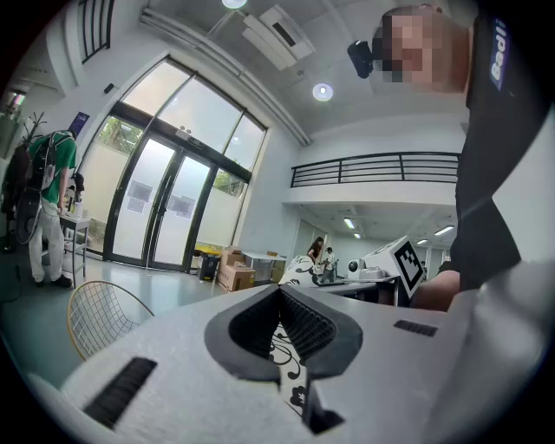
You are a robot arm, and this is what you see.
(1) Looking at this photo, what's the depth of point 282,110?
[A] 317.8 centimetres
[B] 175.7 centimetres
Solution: A
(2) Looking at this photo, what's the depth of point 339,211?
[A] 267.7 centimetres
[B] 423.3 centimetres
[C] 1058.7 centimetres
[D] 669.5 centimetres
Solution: B
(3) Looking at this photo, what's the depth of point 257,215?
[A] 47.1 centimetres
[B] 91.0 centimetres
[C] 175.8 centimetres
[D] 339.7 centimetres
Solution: D
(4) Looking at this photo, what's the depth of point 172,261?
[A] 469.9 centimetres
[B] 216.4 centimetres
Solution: B
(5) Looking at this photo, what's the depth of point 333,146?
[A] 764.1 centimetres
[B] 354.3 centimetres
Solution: B
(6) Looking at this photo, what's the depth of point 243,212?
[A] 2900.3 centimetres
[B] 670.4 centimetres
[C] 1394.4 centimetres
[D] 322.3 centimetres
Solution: D
